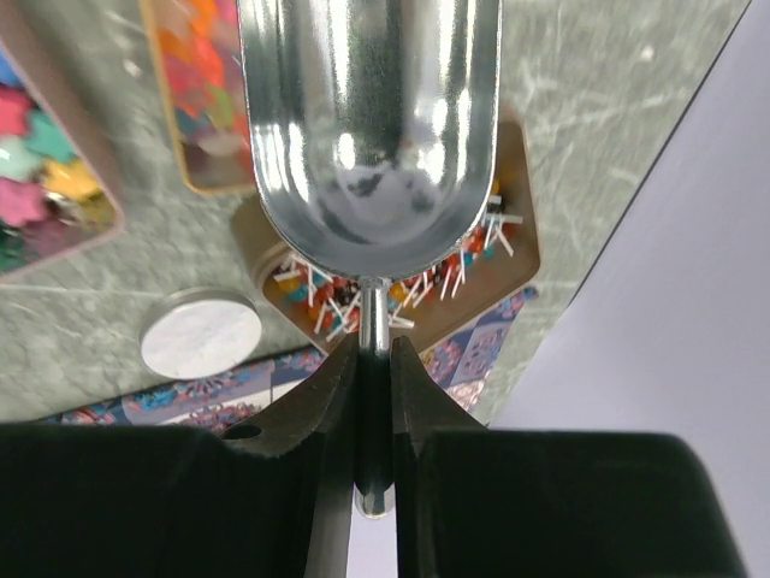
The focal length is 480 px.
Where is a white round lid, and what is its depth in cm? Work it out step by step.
Position in the image: (201, 331)
Opposite edges: (141, 333), (261, 333)
Span in the image = 261 - 141 = 120 px
Physical span ≈ 8.3 cm
Distance from the camera = focal length × physical span / span in the image = 480 × 8.3 / 120 = 33.2 cm
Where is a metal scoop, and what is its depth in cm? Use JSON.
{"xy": [373, 93], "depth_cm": 10.0}
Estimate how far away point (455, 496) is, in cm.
3.1
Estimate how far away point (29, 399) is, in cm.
31.9
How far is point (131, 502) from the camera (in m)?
0.031
